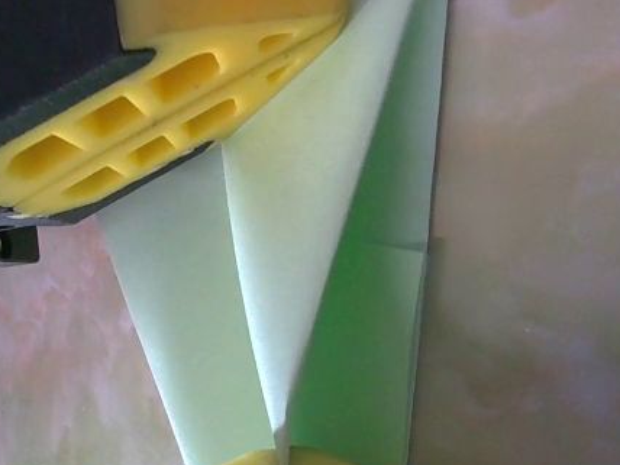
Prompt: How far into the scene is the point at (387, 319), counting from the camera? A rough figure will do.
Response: 89 mm

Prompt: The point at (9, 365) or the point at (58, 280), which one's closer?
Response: the point at (58, 280)

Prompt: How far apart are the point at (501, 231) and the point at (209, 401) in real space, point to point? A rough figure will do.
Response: 71 mm

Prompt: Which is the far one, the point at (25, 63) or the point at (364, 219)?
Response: the point at (364, 219)

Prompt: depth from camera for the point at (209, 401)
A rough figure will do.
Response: 117 mm

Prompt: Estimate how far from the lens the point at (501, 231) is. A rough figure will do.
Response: 79 mm

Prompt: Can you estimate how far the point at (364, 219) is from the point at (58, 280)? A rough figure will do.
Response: 125 mm

